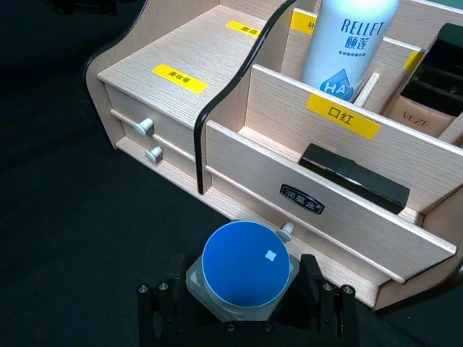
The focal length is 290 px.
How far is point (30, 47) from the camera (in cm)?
39.4
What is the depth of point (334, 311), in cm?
12.5
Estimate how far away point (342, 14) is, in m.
0.16
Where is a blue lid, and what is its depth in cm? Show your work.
Position in the image: (247, 271)
Edge pixels: (202, 264), (289, 264)
Size in the image = 289 − 202 = 87 px
True size ≈ 5.1 cm
Depth = focal length × true size / size in the image = 290 × 5.1 / 87 = 17.0 cm
